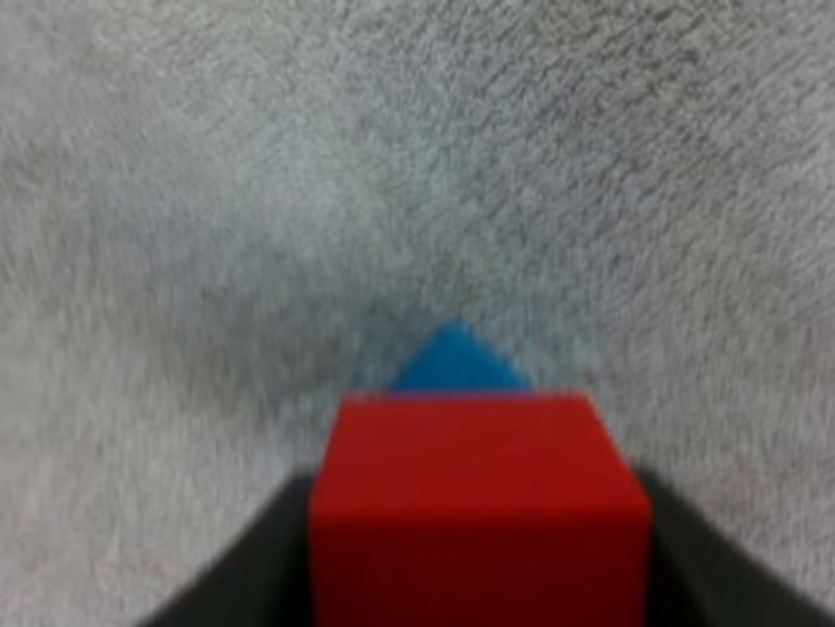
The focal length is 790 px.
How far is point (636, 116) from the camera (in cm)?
17.9
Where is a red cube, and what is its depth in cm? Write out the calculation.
Location: (479, 504)
Endpoints: (309, 511), (649, 511)
Size in the image = 649 − 309 = 340 px
Actual size ≈ 4.2 cm
Distance from the camera = focal length × actual size ÷ size in the image = 790 × 4.2 ÷ 340 = 9.8 cm
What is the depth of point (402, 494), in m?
0.10
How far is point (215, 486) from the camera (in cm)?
18.6
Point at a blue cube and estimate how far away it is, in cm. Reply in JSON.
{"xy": [450, 365], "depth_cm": 18.4}
